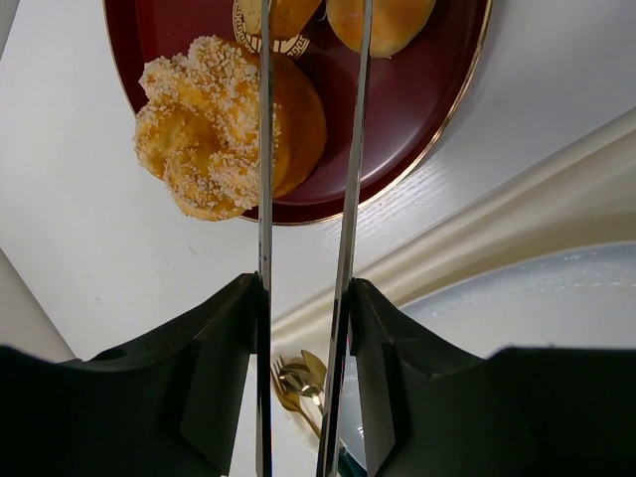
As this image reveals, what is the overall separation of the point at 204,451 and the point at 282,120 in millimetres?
184

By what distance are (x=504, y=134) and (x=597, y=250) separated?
0.085 meters

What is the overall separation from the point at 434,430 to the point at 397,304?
0.783 ft

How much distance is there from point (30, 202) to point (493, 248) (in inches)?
22.58

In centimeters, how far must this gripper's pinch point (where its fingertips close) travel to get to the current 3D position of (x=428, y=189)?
15.6

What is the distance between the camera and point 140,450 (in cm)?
6.3

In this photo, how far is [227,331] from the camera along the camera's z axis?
0.105m

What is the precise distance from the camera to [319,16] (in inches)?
9.99

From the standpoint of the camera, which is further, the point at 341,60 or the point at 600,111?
the point at 341,60

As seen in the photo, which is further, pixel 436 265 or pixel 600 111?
pixel 436 265

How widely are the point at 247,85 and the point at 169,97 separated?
0.068m

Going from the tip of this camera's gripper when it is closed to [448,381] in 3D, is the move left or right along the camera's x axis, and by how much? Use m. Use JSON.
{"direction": "right", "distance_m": 0.021}

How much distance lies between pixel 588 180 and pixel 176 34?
0.323 meters

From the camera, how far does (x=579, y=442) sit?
0.097ft

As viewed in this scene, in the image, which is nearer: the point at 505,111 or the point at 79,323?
the point at 505,111

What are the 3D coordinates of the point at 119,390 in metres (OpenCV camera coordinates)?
(-0.026, 0.020, 0.051)

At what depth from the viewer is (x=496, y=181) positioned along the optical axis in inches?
9.81

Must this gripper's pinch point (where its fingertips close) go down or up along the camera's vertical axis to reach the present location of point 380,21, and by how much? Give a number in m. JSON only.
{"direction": "up", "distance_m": 0.139}

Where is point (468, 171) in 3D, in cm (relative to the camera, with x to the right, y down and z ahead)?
(9.9, -4.6, 25.5)

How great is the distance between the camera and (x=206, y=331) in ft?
0.300

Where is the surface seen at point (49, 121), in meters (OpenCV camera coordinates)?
(-0.311, -0.139, 0.446)

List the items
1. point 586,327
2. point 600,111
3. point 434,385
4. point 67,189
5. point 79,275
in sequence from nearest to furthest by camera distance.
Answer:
1. point 434,385
2. point 600,111
3. point 586,327
4. point 67,189
5. point 79,275

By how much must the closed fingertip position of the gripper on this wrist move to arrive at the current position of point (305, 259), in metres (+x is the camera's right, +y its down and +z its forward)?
(-0.005, -0.001, 0.190)

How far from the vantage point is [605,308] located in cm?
23.4

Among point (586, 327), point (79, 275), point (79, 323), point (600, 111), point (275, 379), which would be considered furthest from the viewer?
point (79, 323)

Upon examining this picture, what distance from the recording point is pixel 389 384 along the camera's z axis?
0.227 feet

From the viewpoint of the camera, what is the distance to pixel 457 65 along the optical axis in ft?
0.756
